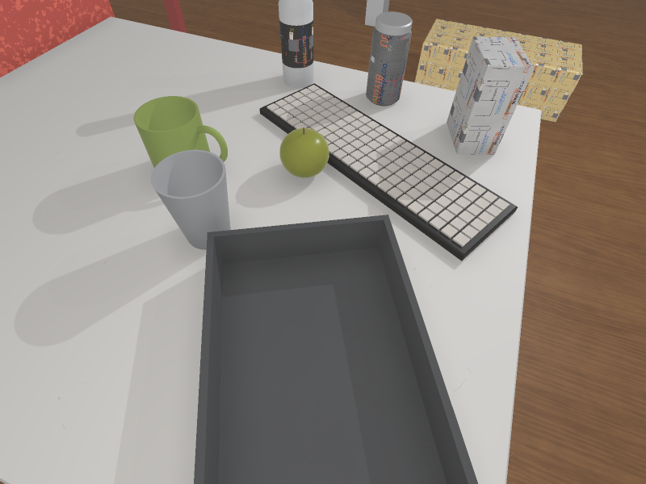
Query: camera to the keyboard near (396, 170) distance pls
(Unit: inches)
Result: Somewhere near 22.9 in.
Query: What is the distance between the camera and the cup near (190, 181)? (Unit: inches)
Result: Maybe 19.3 in.
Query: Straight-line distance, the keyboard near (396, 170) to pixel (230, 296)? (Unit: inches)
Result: Around 12.1 in.
